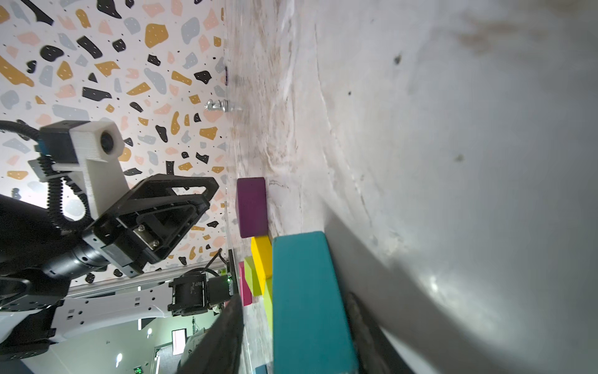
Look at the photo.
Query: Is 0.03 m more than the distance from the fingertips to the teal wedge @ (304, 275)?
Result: yes
